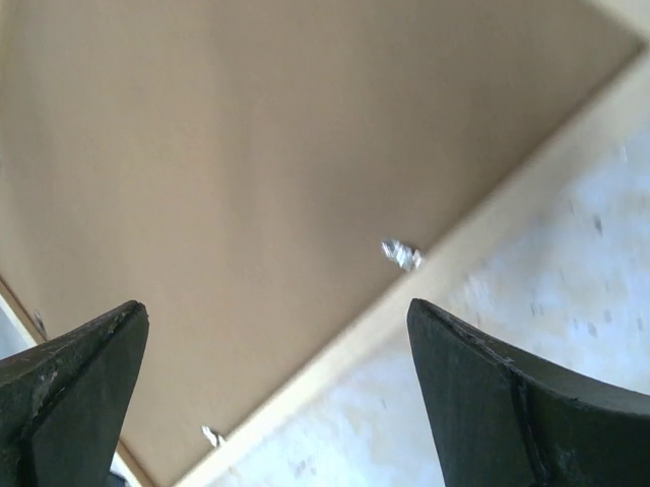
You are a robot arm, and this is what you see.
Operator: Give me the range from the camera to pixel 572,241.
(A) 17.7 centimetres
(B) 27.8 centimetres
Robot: A
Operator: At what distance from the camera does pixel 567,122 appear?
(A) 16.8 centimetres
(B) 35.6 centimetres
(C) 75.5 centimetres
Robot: A
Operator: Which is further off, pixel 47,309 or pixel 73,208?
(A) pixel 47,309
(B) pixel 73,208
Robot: A
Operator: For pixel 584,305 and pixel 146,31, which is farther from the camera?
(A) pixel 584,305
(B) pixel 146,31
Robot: B
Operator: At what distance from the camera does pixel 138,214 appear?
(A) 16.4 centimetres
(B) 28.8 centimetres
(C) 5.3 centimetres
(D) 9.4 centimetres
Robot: B
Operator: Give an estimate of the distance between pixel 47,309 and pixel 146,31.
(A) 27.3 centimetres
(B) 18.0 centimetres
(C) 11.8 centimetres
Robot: A
